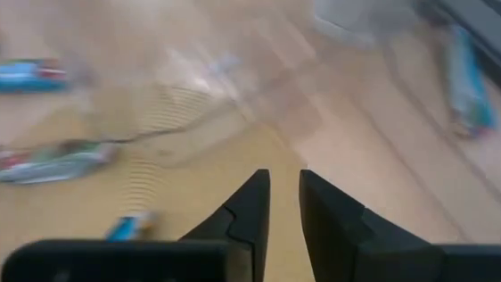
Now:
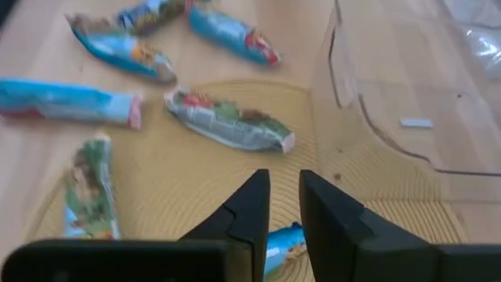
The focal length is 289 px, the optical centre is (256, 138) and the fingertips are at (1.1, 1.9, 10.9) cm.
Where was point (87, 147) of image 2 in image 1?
out of view
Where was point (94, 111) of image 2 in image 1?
out of view
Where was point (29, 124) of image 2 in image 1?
out of view
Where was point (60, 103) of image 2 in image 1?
out of view
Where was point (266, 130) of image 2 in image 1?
[79, 153]
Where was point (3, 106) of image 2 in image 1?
out of view
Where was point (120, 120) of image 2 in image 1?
out of view
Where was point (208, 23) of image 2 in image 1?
out of view
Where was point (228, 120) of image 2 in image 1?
[45, 163]
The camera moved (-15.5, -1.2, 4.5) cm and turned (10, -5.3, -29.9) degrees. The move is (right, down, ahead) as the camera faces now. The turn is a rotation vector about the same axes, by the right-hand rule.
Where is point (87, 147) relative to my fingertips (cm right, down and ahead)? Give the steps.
In image 1: out of view, so can't triangulate
Depth ≈ 22.7 cm
Right of the camera ≈ -13.4 cm
Down from the camera ≈ 0.8 cm
From the fingertips = (right, down, depth) - fingertips = (-13.4, 0.8, 22.7) - (1.1, 1.9, 10.9) = (-14.5, -1.1, 11.8) cm
Between the fingers? no
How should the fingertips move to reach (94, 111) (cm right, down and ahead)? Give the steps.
In image 1: out of view, so can't triangulate
Depth ≈ 25.5 cm
Right of the camera = (x - centre x) · depth / focal length = (94 - 256) · 25.5 / 289 = -14.3 cm
Down from the camera = (y - centre y) · depth / focal length = (111 - 138) · 25.5 / 289 = -2.4 cm
From the fingertips = (right, down, depth) - fingertips = (-14.3, -2.4, 25.5) - (1.1, 1.9, 10.9) = (-15.4, -4.3, 14.6) cm
Between the fingers? no
